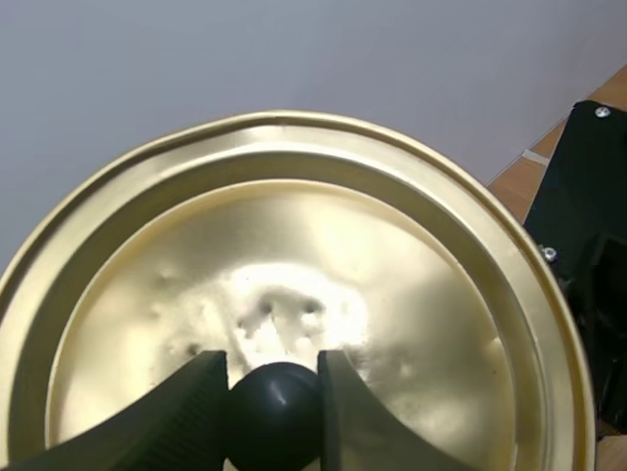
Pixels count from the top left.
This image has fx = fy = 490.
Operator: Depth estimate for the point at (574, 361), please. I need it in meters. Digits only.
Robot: 0.129
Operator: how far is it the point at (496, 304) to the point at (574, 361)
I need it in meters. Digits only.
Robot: 0.025
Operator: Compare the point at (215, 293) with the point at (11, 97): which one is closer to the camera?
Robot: point at (215, 293)
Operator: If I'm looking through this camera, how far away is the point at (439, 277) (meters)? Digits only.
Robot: 0.148
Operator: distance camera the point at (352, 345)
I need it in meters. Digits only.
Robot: 0.144
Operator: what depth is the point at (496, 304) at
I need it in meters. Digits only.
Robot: 0.142
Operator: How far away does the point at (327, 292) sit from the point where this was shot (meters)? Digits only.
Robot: 0.148
